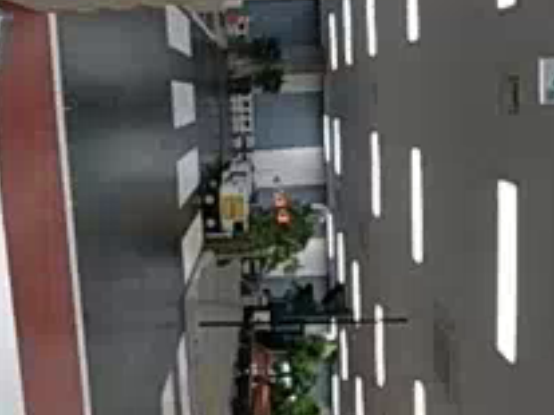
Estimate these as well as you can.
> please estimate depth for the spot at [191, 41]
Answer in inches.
337.9in
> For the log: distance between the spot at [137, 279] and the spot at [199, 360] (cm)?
320.3cm
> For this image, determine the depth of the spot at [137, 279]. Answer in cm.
466.4cm
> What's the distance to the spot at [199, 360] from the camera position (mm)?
7556mm
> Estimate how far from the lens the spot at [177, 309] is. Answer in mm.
6499mm
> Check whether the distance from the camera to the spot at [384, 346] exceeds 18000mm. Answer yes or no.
no
